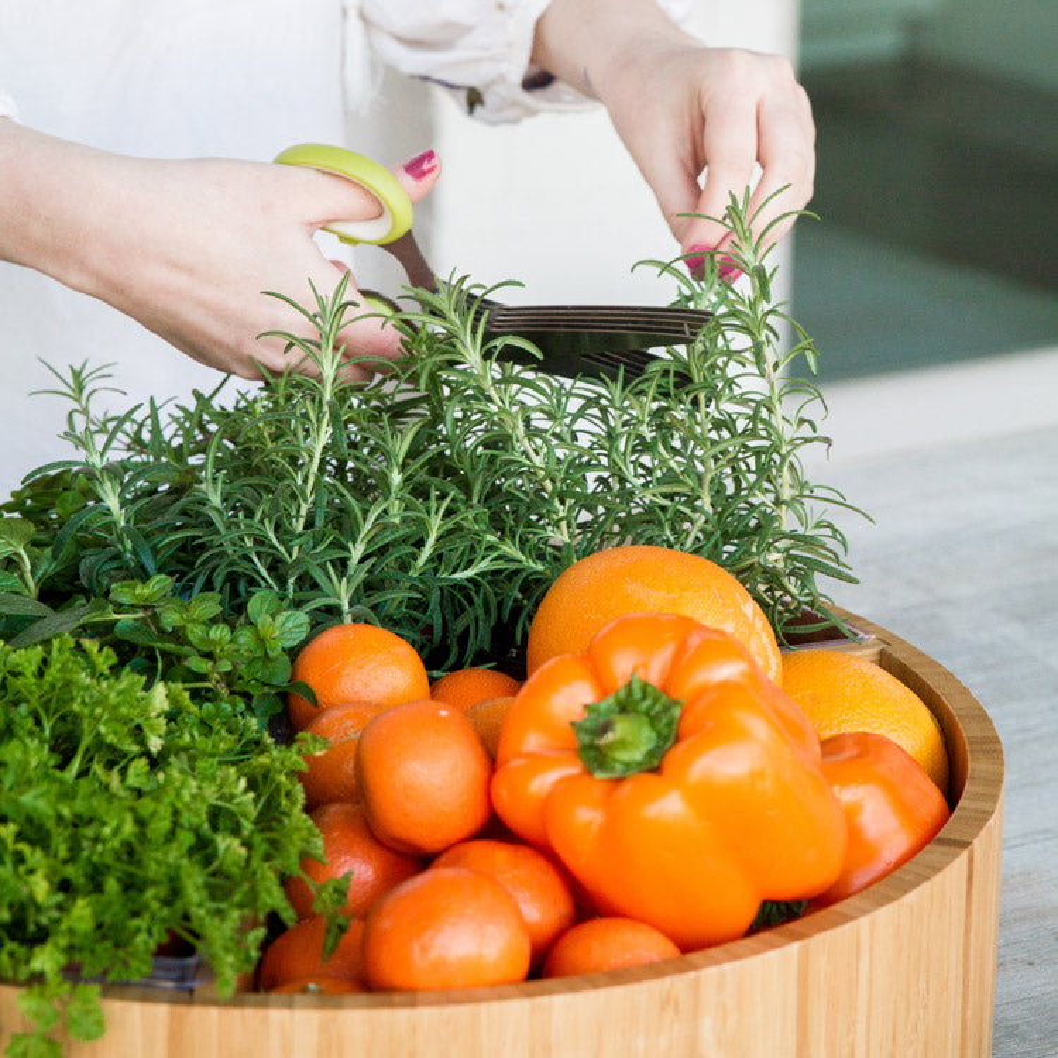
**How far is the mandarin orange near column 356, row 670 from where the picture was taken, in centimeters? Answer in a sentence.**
The range from the camera to the mandarin orange near column 356, row 670 is 71 cm.

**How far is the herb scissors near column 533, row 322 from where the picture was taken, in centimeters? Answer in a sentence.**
The range from the camera to the herb scissors near column 533, row 322 is 80 cm.

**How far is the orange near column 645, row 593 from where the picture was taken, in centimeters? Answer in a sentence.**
The range from the camera to the orange near column 645, row 593 is 69 cm.

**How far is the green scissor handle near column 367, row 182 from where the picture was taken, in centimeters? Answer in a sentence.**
The range from the camera to the green scissor handle near column 367, row 182 is 88 cm.

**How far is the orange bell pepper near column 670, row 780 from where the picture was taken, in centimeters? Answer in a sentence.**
The range from the camera to the orange bell pepper near column 670, row 780 is 60 cm.

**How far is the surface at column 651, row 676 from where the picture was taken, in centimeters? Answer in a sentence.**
The range from the camera to the surface at column 651, row 676 is 63 cm.

